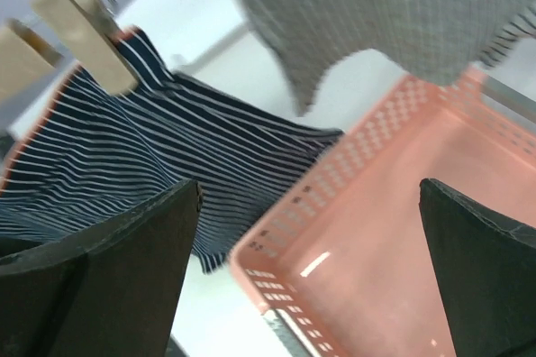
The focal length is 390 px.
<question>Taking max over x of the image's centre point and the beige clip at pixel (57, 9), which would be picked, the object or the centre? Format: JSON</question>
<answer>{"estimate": "the centre"}</answer>
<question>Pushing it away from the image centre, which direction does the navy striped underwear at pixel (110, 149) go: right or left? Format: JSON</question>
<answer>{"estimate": "left"}</answer>
